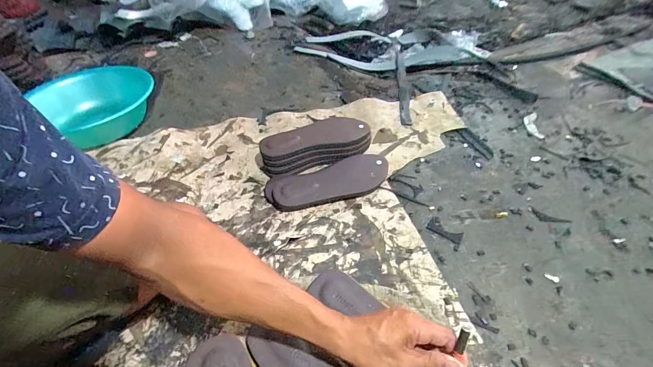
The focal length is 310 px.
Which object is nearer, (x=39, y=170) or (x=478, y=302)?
(x=39, y=170)

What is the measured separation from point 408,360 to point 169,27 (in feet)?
4.721

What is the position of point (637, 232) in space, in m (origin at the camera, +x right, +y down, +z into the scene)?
(0.592, 0.094, 0.593)

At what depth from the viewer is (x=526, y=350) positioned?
46.8 cm

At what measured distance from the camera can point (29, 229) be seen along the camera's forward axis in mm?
219

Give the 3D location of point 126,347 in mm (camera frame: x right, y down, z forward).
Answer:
(-301, 246, 468)

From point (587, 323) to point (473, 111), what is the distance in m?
0.551

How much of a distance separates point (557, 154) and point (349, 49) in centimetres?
75.1

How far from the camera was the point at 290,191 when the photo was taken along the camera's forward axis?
2.063 feet

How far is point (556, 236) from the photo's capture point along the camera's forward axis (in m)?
0.590

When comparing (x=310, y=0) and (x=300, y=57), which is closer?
(x=300, y=57)

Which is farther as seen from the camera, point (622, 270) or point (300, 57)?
point (300, 57)

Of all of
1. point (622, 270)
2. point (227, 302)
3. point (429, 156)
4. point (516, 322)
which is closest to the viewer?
point (227, 302)

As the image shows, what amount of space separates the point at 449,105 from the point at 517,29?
0.629 m

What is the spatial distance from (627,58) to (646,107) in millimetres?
219

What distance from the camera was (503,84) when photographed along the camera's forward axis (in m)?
0.925

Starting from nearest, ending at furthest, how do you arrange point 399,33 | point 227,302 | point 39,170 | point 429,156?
point 39,170
point 227,302
point 429,156
point 399,33

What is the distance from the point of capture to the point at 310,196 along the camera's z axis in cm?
63.8

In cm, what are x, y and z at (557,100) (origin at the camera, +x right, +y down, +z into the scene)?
(63.7, -22.9, 86.0)

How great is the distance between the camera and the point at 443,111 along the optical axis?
83.5 cm

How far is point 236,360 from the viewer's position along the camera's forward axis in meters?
0.373

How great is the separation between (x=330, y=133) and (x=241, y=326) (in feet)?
1.454

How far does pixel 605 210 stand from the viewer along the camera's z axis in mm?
626
